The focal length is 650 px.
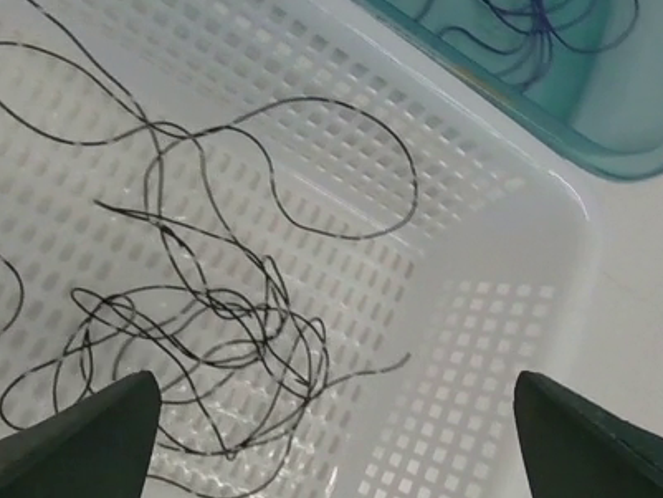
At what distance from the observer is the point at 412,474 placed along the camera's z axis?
0.322m

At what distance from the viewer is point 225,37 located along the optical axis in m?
0.303

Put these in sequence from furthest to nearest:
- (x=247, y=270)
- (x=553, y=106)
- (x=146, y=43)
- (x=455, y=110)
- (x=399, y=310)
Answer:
1. (x=553, y=106)
2. (x=399, y=310)
3. (x=247, y=270)
4. (x=146, y=43)
5. (x=455, y=110)

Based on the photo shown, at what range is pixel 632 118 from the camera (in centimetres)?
41.9

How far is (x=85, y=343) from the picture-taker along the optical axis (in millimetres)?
314

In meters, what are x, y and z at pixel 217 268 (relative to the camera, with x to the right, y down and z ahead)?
(-0.063, 0.011, 0.343)

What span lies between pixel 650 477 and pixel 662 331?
0.432m

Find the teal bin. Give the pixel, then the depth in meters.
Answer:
[635, 153], 0.381 meters

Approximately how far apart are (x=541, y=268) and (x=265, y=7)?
178 mm

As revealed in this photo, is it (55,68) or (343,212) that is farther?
(343,212)

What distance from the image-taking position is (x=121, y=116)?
33.4cm

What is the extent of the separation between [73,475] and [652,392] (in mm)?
450

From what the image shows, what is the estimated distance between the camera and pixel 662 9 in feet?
1.475

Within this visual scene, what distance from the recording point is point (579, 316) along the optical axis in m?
0.306

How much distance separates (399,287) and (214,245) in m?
0.112

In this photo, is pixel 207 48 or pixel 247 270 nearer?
pixel 207 48

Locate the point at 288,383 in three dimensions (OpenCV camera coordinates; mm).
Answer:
(-26, 74, 351)

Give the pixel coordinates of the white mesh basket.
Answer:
(561, 235)

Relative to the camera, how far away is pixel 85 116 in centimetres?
32.8
